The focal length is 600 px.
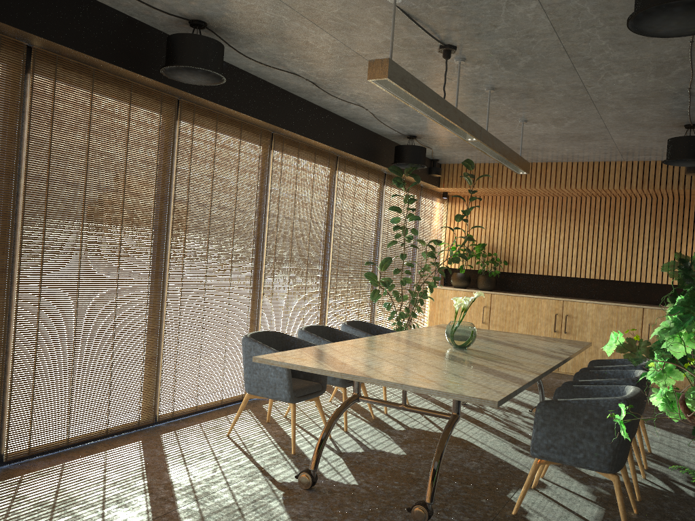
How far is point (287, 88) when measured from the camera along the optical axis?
6.56 metres

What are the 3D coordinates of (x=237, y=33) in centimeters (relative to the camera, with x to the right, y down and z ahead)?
(-92, -189, 500)

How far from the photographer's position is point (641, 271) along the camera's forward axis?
10.3 metres

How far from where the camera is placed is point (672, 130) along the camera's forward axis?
23.6 feet

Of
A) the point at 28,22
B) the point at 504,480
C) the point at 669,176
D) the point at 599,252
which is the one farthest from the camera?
the point at 599,252

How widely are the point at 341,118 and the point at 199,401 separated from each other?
388 cm

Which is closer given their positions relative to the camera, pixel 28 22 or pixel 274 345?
pixel 28 22

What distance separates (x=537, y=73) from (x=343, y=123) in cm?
290

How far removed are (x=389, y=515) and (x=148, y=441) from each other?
7.50ft

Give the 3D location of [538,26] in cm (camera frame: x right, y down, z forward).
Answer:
(140, -172, 442)

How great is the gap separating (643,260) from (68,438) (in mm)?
9085

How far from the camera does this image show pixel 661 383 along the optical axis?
1.84 meters

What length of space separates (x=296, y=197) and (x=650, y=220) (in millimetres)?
6489

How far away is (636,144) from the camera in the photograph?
8056 millimetres

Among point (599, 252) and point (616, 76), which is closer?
point (616, 76)

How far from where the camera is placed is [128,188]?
204 inches

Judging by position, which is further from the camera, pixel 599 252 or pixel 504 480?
pixel 599 252

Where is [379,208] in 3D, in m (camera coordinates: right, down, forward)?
(0.50, -0.81, 9.33)

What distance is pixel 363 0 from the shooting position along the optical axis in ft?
13.7

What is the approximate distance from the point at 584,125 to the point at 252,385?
499cm

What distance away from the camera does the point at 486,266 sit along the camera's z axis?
11.5 m

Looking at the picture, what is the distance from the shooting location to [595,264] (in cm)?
1055

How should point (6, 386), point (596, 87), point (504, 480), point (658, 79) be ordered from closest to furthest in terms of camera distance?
point (6, 386)
point (504, 480)
point (658, 79)
point (596, 87)
